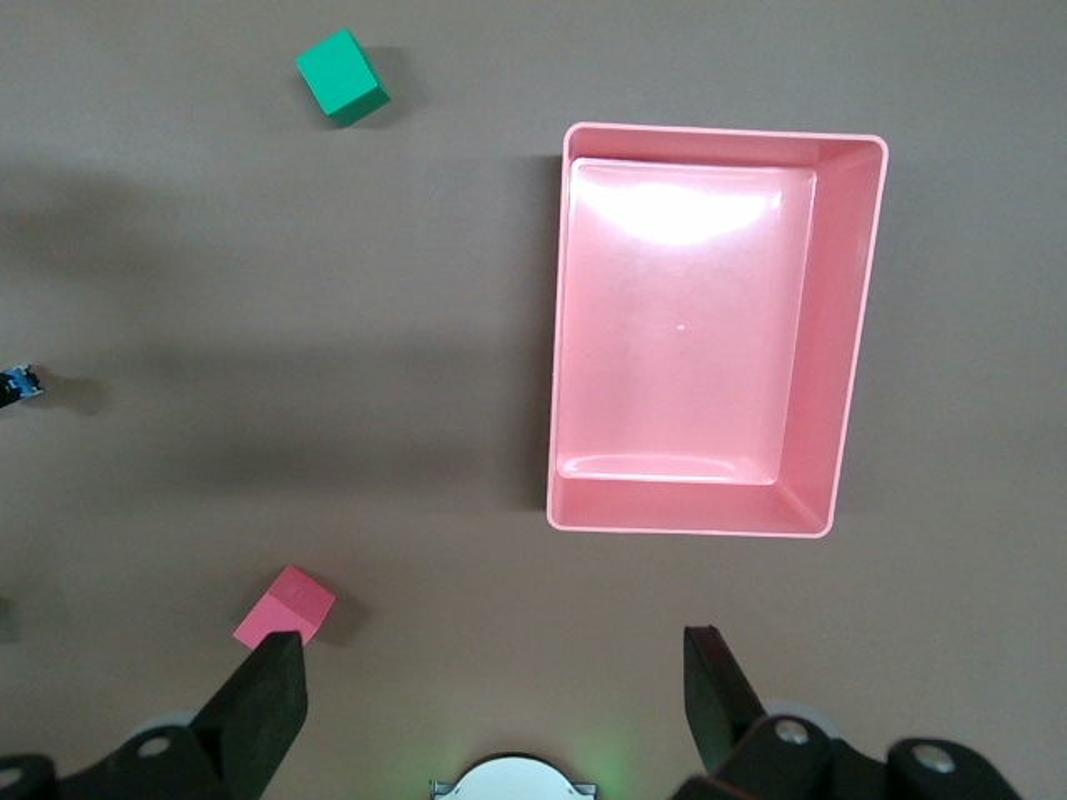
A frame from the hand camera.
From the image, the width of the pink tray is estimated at 10 inches.
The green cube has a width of 2 inches.
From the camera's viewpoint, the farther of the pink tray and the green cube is the pink tray.
